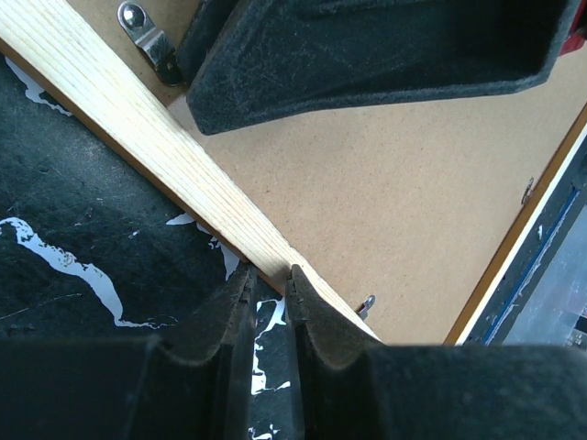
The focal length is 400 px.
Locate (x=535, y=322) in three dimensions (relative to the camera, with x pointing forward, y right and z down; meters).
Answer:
(0.546, 0.326, 0.138)

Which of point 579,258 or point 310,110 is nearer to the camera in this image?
point 310,110

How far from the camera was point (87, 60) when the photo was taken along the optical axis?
0.087m

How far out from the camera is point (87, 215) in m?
0.113

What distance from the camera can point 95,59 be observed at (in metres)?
0.088

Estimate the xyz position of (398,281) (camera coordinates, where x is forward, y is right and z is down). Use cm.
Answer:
(23.0, 6.0, 3.6)

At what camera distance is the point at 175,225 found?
0.134 m

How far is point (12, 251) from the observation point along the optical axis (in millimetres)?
102

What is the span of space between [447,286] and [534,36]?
0.219 meters

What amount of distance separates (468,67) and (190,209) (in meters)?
0.081

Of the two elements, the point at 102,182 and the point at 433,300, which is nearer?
the point at 102,182

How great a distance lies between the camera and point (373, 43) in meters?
0.088

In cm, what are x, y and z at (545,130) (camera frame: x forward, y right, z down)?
(31.8, 19.7, -7.0)

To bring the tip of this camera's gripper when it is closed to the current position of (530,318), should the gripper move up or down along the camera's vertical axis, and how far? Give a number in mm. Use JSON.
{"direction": "down", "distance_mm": 108}

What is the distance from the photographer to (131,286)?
12.9 centimetres

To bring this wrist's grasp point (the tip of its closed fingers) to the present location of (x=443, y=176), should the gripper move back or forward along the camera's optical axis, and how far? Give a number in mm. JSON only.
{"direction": "forward", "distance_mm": 79}

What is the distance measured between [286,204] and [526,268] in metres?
0.390

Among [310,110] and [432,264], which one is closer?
[310,110]

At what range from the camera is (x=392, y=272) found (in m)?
0.223

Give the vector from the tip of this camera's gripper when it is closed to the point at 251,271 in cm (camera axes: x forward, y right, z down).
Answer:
(-1.4, -0.5, -0.2)

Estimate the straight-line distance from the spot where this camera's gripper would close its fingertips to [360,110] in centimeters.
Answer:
7.6

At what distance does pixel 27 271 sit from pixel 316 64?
0.095m

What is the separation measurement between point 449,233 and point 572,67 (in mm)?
184

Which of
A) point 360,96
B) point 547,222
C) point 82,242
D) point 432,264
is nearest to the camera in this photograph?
point 360,96

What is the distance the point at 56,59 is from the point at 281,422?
0.199 metres

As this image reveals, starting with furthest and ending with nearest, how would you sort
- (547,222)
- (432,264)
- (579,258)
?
(579,258) > (547,222) > (432,264)

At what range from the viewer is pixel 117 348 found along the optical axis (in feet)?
0.106
